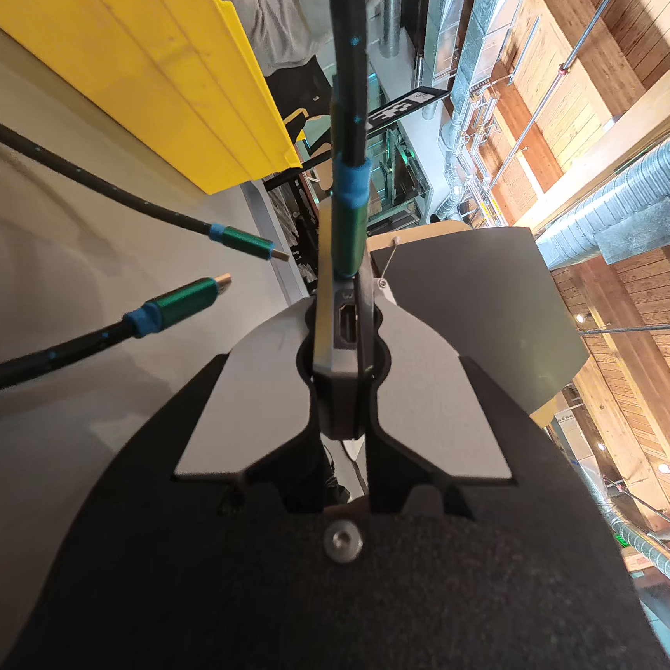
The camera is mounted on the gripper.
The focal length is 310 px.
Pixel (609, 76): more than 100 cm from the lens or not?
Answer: yes
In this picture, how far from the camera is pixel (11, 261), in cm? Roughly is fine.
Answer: 12 cm
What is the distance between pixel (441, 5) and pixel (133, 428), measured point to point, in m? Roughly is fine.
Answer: 5.01 m
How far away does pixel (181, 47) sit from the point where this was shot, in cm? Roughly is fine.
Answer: 18 cm
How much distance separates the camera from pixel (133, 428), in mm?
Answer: 139 mm
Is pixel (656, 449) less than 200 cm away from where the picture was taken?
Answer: no
